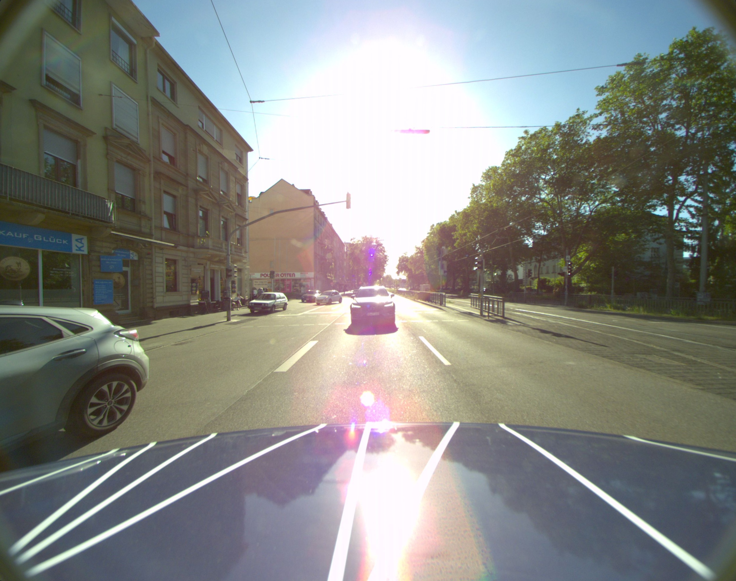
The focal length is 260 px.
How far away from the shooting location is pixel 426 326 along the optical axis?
10.8 m

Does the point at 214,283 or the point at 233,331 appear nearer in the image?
the point at 233,331

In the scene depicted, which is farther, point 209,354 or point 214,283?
point 214,283

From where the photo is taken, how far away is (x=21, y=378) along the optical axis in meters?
2.33

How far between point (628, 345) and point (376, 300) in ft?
26.0

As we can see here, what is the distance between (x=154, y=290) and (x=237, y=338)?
23.8 feet

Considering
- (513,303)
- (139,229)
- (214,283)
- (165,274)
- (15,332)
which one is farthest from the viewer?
(513,303)

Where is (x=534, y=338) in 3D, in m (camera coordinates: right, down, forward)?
(4.99, 1.38, 7.83)

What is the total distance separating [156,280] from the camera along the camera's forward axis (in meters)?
13.4

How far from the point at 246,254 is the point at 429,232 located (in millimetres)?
54403

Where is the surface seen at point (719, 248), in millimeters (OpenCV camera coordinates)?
(52111, -6719, 38528)

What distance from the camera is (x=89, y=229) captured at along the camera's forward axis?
399 inches

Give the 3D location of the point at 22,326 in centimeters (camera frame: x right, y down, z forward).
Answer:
(-340, 32, 253)

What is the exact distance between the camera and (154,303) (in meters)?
13.2

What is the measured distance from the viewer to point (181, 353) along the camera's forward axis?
7.50 m

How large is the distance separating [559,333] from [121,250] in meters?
18.2

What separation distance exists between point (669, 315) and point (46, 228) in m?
26.5

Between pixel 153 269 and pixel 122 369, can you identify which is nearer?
pixel 122 369

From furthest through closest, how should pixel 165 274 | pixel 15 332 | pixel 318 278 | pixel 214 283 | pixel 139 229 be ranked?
pixel 318 278
pixel 214 283
pixel 165 274
pixel 139 229
pixel 15 332

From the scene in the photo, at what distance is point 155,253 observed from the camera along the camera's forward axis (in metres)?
13.3

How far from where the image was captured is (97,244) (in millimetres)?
10533

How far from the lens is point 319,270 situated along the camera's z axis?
2092 inches

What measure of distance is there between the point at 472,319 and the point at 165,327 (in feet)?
47.1
